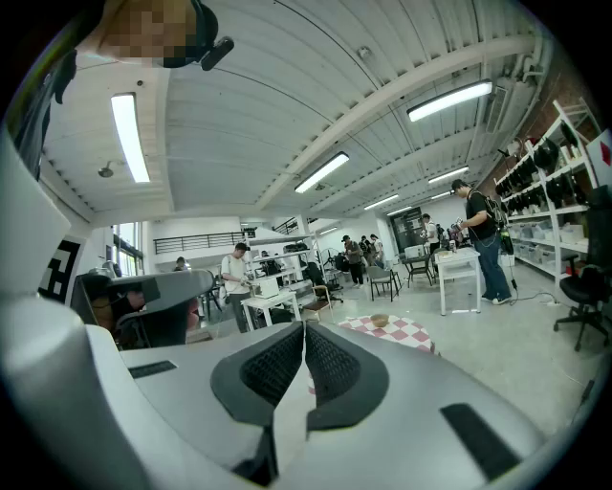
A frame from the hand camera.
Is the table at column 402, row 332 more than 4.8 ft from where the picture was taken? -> No
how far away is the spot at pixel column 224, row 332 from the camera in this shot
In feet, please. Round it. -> Roughly 8 ft
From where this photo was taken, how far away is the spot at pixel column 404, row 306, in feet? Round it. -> Roughly 7 ft
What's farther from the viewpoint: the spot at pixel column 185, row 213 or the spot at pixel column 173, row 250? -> The spot at pixel column 173, row 250
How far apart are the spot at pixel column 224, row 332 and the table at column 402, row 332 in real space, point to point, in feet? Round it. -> Roughly 10 ft
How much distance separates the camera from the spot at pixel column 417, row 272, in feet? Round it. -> Roughly 9 ft
